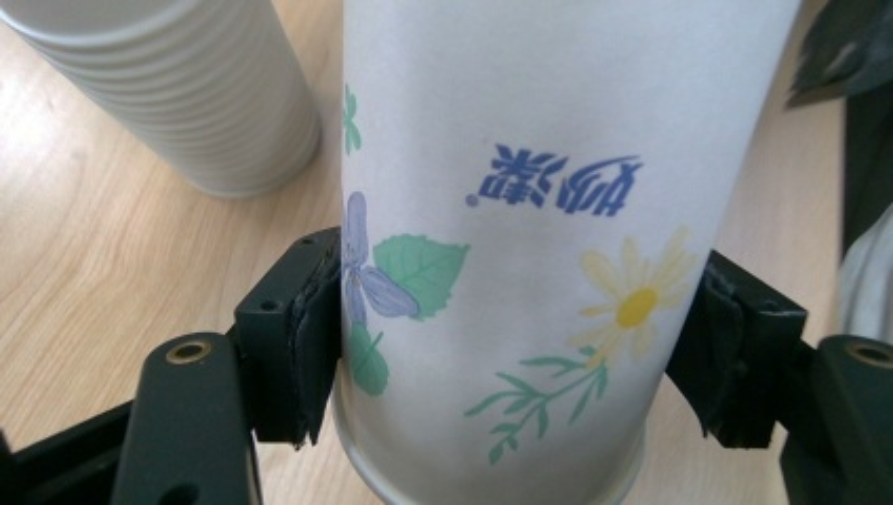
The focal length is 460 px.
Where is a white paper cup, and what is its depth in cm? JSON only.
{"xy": [550, 118], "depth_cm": 4.9}
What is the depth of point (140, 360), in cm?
18.5
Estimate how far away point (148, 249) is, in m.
0.201
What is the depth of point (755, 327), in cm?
6.9
